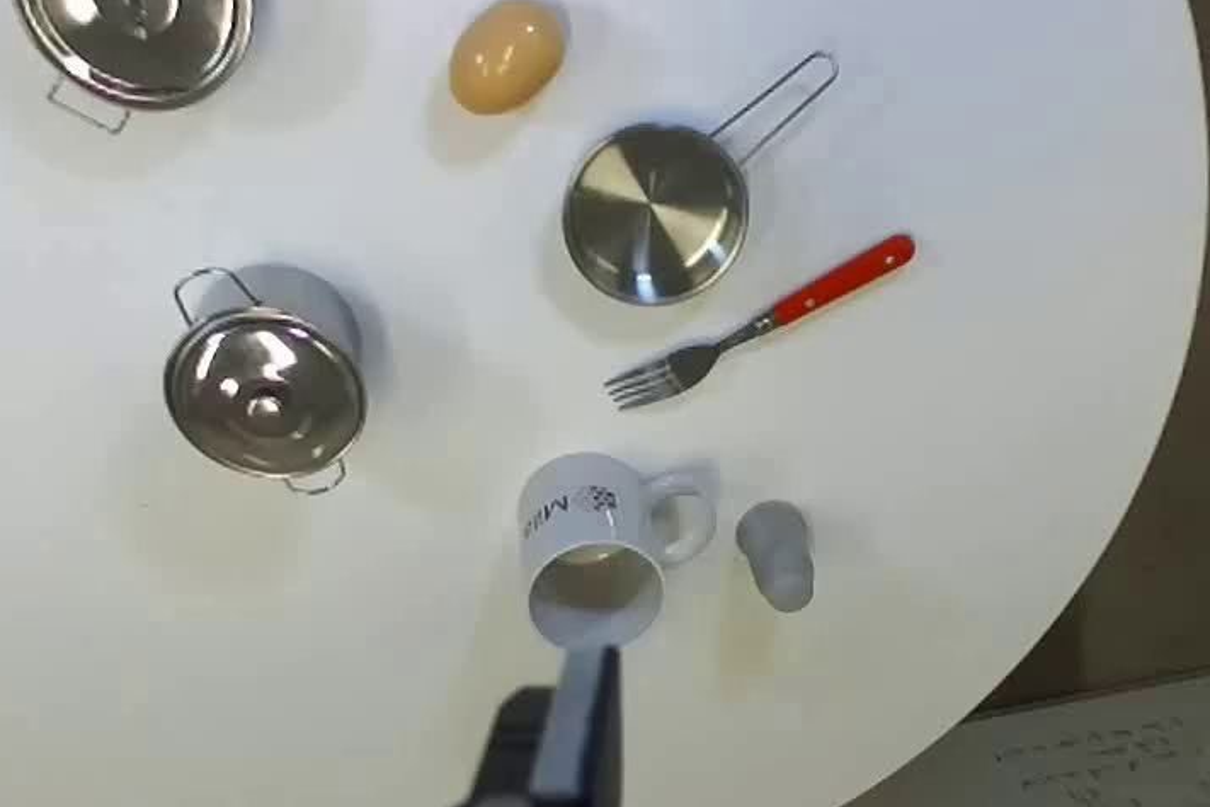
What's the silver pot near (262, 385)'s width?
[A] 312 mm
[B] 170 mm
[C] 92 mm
[C]
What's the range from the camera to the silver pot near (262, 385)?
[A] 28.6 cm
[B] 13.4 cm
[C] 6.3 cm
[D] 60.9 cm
[D]
